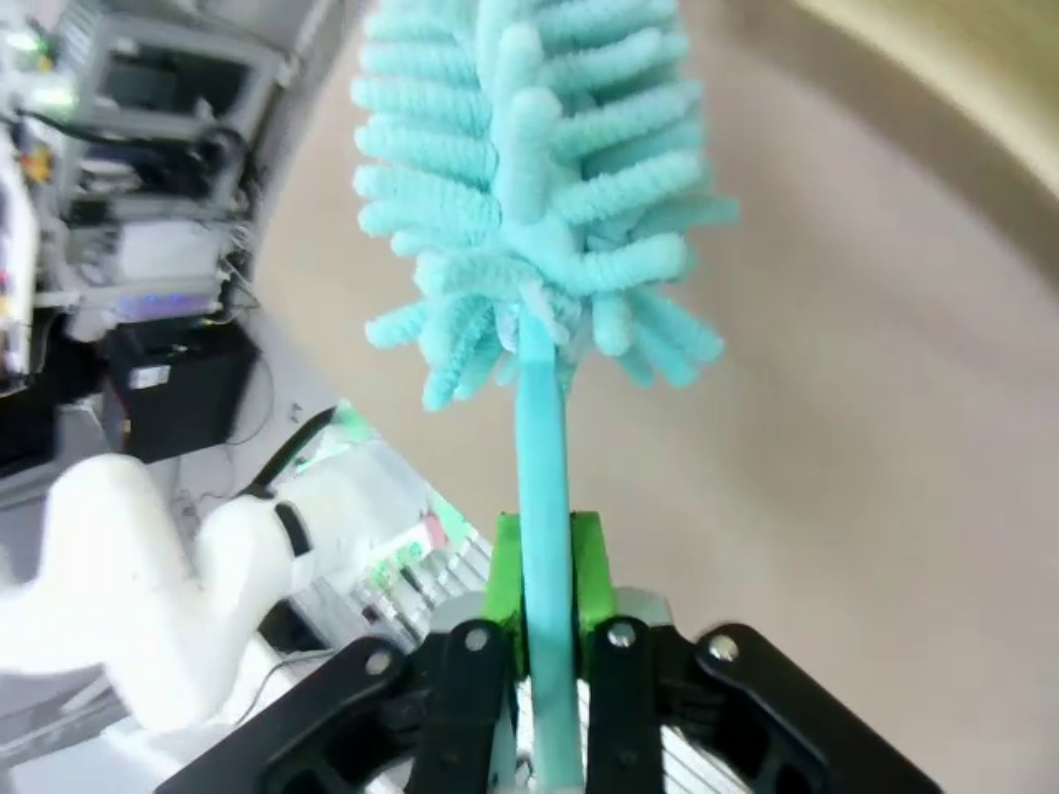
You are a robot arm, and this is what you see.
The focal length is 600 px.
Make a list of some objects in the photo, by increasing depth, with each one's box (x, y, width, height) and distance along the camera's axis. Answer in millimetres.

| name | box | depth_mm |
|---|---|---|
| gray metal frame | [53, 0, 232, 220] | 1103 |
| black box | [103, 323, 155, 140] | 1736 |
| black box | [0, 385, 58, 95] | 1780 |

